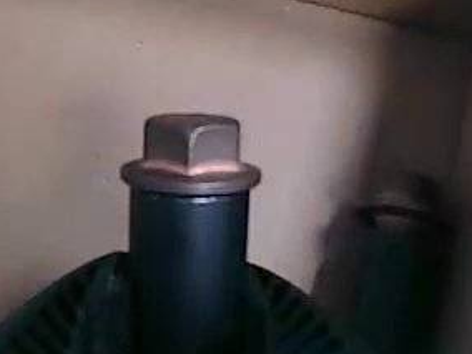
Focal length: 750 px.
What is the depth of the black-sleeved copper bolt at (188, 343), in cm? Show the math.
Physical size ≈ 1.8 cm
Opposite edges: (132, 343), (241, 343)
Apparent size = 241 - 132 = 109 px
Distance = focal length · physical size / apparent size = 750 · 1.8 / 109 = 12.4 cm
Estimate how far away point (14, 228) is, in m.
0.178
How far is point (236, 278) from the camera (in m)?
0.124
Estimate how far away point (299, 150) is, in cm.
18.1
